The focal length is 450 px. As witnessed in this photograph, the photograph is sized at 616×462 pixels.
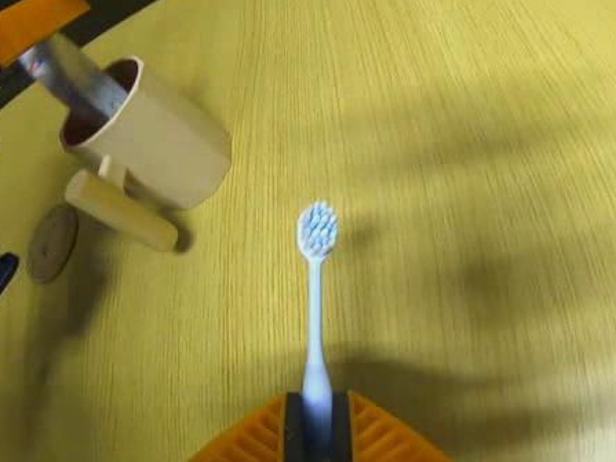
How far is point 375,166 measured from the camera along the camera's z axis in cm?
24.7

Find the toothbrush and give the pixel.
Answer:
(316,308)

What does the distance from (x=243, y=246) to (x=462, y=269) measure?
0.13 metres

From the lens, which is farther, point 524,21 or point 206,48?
point 206,48

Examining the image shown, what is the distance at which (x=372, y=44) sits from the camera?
0.939 ft

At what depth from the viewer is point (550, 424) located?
154 mm

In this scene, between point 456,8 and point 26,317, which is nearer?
point 456,8

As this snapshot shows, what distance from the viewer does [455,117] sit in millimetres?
234

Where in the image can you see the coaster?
(51, 242)

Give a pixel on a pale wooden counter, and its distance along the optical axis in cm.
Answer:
(532,157), 20.4 cm

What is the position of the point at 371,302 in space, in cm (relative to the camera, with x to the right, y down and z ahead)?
(3.2, 4.1, 21.7)

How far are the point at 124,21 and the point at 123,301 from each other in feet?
1.53

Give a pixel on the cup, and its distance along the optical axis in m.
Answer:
(153,135), 0.249 m

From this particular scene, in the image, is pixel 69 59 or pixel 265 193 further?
pixel 265 193

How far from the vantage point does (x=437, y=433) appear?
0.18 meters

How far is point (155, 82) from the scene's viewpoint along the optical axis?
24.5 cm

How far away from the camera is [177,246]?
29.8 cm

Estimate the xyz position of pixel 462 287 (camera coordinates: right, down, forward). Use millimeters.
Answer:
(73, 31, 198)

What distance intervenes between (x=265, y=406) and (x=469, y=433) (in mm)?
100

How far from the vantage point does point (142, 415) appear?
25.5 centimetres

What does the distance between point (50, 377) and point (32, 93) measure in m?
0.56
